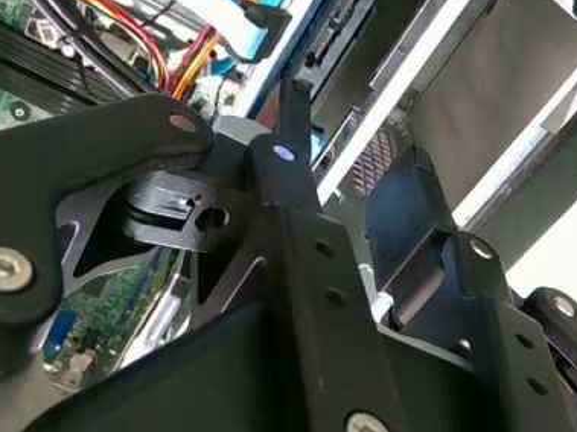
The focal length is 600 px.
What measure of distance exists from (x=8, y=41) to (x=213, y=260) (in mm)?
270

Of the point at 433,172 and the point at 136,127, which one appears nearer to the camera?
the point at 136,127

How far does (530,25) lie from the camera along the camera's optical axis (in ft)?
0.80

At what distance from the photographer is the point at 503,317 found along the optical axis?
0.10m

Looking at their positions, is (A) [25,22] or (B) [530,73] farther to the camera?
(A) [25,22]

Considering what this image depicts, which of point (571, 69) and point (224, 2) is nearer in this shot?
point (224, 2)

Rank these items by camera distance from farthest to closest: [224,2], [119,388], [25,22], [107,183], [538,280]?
[538,280] > [25,22] > [224,2] > [107,183] > [119,388]

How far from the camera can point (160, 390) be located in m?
0.07

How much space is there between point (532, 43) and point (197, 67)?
0.14 metres

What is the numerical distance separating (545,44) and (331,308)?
186mm

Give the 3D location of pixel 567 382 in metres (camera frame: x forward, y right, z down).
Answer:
(0.108, 0.050, 0.030)

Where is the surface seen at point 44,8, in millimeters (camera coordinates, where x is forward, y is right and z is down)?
(248, -102, -87)

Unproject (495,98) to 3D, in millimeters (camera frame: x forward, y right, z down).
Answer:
(254, 89, -51)

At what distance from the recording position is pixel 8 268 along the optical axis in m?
0.07

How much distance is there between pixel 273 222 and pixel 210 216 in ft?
0.07

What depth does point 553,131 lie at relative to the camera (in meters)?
0.18

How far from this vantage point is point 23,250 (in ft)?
0.23

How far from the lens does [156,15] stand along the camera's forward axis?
326 millimetres

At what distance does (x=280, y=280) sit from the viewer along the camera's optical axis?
0.277 feet

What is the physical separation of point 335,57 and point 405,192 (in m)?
0.06

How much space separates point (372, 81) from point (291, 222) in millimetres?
109

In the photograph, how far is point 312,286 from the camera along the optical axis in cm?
8.2

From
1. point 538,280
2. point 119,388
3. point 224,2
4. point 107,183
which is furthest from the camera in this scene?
point 538,280
